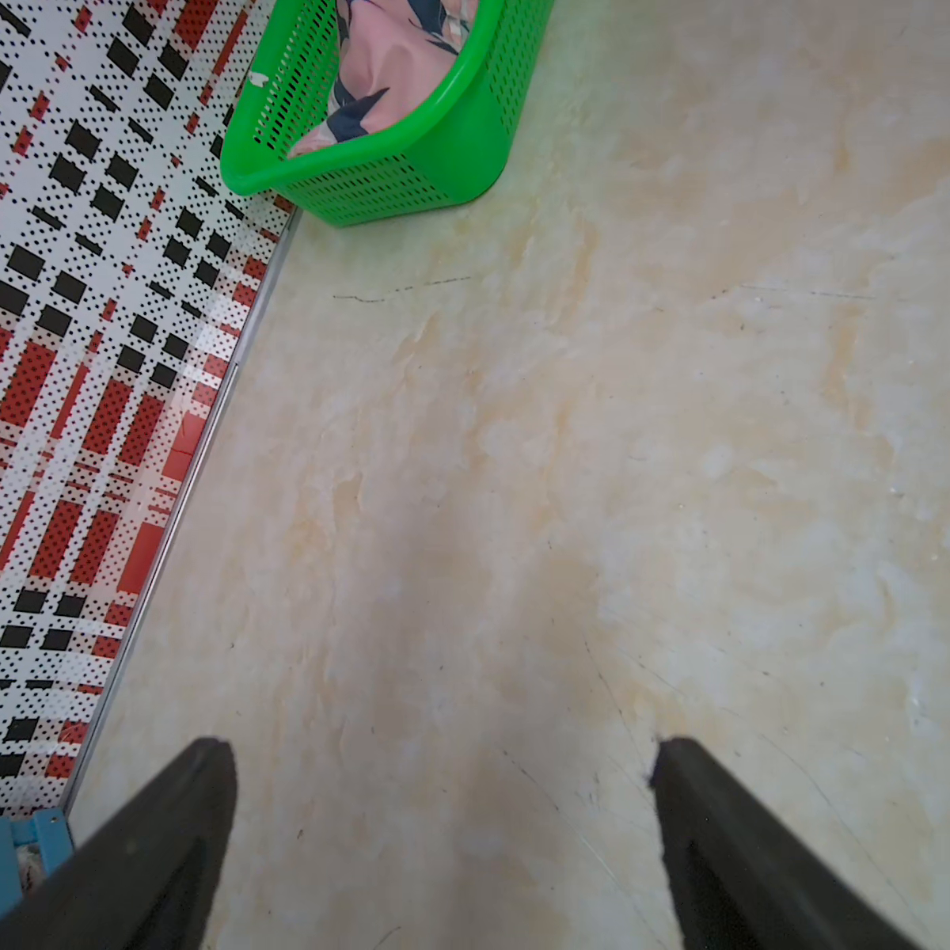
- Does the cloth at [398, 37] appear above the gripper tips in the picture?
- Yes.
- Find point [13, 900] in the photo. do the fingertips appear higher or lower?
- The fingertips are higher in the photo.
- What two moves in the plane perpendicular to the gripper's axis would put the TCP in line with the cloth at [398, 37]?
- Aligning the claw with the cloth at [398, 37] in the gripper frame takes 2.5 centimetres to the left and 17.4 centimetres up.
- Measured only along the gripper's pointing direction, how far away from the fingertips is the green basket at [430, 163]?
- That'd be 35.4 centimetres.
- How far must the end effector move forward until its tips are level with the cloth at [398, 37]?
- 40.5 centimetres.
